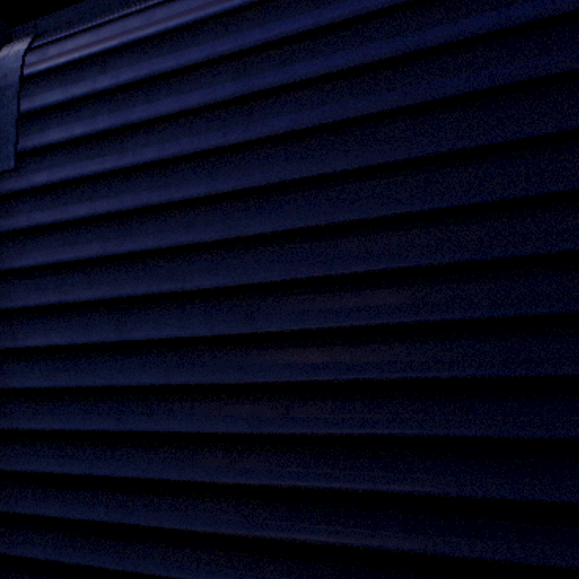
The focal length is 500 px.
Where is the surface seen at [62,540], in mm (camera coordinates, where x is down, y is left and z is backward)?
(776, 702, -1380)

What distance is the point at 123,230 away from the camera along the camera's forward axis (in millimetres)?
1538

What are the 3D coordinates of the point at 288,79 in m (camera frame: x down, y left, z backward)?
(-0.56, 0.02, -1.49)

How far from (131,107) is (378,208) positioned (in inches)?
33.3

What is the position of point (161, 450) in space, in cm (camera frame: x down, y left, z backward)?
(47, 37, -136)

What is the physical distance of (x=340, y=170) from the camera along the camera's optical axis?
4.60 ft

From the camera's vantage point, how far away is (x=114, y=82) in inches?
65.0

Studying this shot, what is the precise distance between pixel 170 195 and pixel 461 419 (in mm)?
999

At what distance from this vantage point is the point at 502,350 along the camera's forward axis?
4.00ft

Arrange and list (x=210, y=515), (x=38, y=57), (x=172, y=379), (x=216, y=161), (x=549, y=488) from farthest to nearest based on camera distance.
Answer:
(x=38, y=57)
(x=216, y=161)
(x=172, y=379)
(x=210, y=515)
(x=549, y=488)

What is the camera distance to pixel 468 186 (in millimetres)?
1316

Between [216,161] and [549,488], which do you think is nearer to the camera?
[549,488]

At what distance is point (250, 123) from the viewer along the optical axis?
150 centimetres

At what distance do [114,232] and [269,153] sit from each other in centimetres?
53

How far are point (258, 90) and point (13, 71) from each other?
36.9 inches

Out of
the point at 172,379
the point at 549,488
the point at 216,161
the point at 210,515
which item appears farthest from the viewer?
the point at 216,161

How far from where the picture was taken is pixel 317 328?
4.36 ft

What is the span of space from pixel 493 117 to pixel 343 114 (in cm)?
35

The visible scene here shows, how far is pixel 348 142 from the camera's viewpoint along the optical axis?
1412 mm

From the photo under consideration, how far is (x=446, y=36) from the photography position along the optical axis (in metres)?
1.41

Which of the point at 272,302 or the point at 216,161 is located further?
the point at 216,161

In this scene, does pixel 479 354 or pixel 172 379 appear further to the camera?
pixel 172 379

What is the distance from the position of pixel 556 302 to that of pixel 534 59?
566mm
